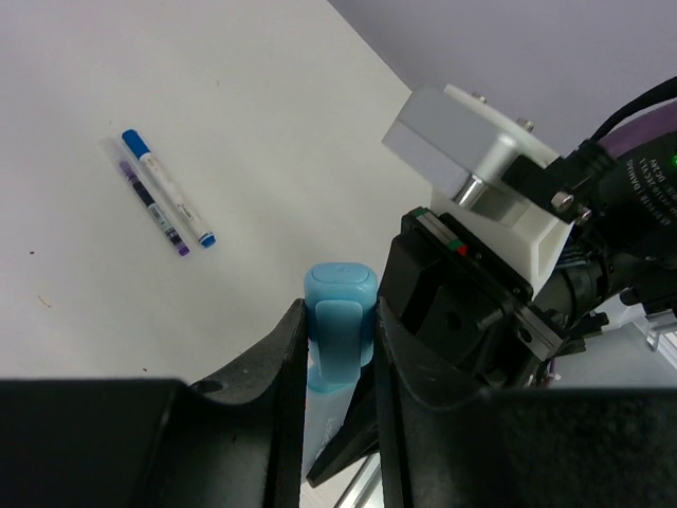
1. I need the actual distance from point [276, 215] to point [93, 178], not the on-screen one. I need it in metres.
0.182 m
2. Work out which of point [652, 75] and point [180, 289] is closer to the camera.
Point [180, 289]
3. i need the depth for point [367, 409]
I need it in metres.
0.182 m
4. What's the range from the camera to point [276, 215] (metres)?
0.468 m
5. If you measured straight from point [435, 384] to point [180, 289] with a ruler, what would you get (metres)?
0.358 m
